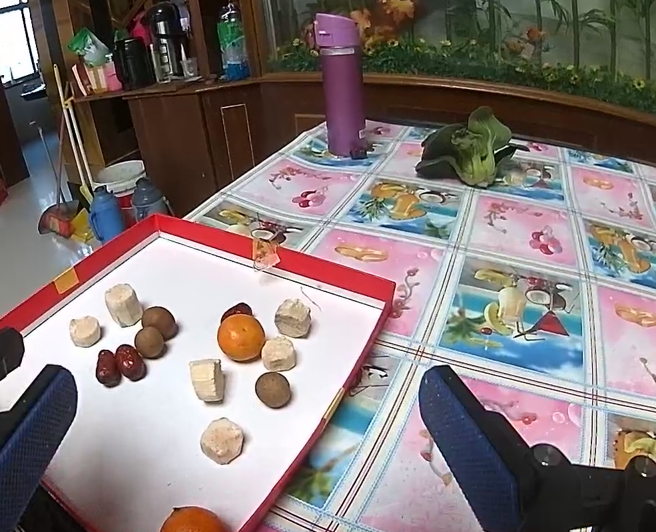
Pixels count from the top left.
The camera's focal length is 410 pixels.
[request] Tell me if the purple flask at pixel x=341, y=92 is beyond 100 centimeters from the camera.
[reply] no
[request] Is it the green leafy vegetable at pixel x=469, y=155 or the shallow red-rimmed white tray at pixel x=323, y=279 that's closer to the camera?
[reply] the shallow red-rimmed white tray
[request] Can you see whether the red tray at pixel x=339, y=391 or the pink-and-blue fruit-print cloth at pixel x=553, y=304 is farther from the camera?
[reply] the pink-and-blue fruit-print cloth
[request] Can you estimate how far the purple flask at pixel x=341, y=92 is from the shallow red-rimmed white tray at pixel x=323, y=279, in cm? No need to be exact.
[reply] 35 centimeters
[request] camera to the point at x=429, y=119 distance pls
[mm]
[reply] 1293 millimeters
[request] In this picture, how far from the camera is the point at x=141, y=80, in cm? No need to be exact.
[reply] 150 centimeters
